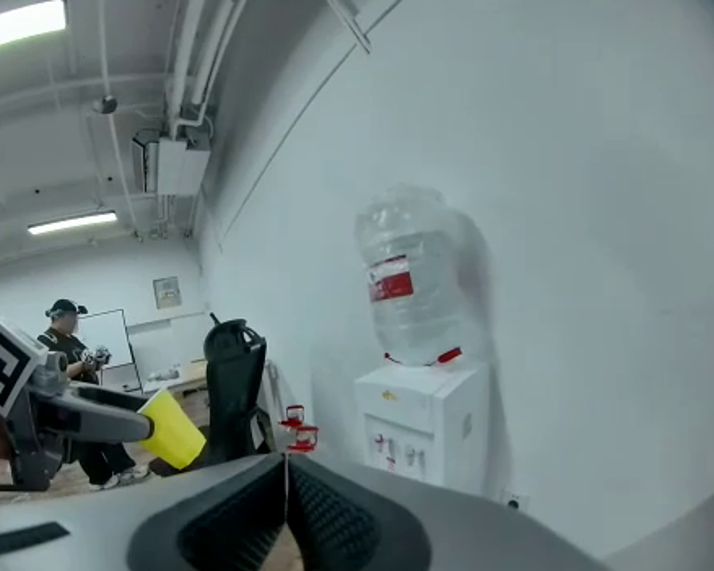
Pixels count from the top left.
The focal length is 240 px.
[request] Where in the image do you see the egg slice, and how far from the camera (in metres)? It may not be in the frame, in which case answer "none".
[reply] none
[request] is the spot at [200, 223] further away than 5 meters from cam
[reply] no
[request] Please report the distance between the lens and the dispenser. [metres]
It may not be in the frame, in which case answer "none".
[reply] 0.52 meters
[request] Find the cup. Give the pixel, then the depth in metres. It may not be in the frame, in which case answer "none".
[reply] [173, 430], 0.17 meters
